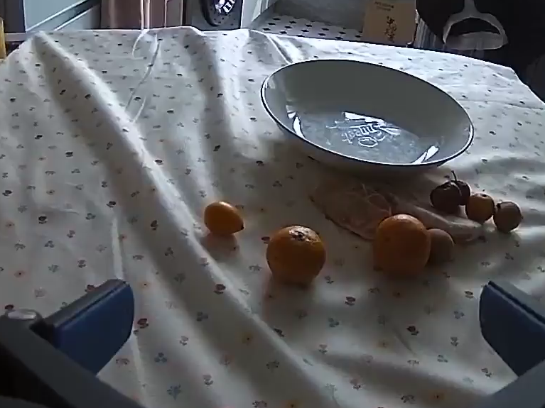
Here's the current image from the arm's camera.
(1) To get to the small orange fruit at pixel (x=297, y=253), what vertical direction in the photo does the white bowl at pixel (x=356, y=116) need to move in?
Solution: Down
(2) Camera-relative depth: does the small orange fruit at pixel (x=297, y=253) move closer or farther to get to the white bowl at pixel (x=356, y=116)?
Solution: Farther
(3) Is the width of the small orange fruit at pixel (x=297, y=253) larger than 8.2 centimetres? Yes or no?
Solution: No
